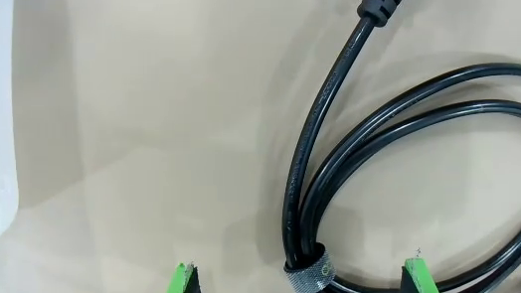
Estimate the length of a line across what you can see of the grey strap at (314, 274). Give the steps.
True size ≈ 1.9 cm
Opposite edges: (293, 286), (332, 265)
Size in pixels = √((332 - 293)² + (286 - 265)²) = 44 px
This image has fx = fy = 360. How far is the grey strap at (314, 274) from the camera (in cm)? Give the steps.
Depth = focal length × true size / size in pixels = 360 × 1.9 / 44 = 15.5 cm
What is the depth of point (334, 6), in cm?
13.4
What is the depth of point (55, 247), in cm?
14.9
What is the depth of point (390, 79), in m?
0.143
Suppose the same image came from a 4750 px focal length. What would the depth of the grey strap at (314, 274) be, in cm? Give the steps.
Depth = focal length × true size / size in pixels = 4750 × 1.9 / 44 = 205.1 cm
